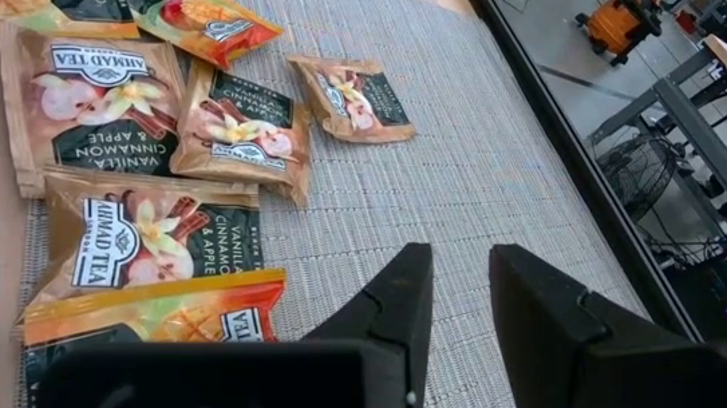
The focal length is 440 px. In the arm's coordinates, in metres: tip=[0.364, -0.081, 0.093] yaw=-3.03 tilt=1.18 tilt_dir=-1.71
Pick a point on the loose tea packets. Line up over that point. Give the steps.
Loose tea packets: pixel (147, 123)
Going straight down, the gripper lands at: (313, 372)
Error right in the picture ≈ -0.094 m
Error up in the picture ≈ 0.082 m
Picture right, in the arm's axes = (cos(yaw), sin(yaw)) = (cos(-3.03), sin(-3.03)) = (-0.994, -0.111)
Picture up, in the arm's axes = (-sin(yaw), cos(yaw)) = (0.111, -0.994)
Move = error right × picture right + error up × picture up = -0.094 × (-0.994, -0.111) + 0.082 × (0.111, -0.994) = (0.103, -0.071) m
Goal = tip + move = (0.364, -0.081) + (0.103, -0.071) = (0.467, -0.152) m
Distance to move = √(0.103² + (-0.071)²) = 0.125 m
Lined up to begin with (within 0.02 m)? 0.125 ≥ 0.02, so no
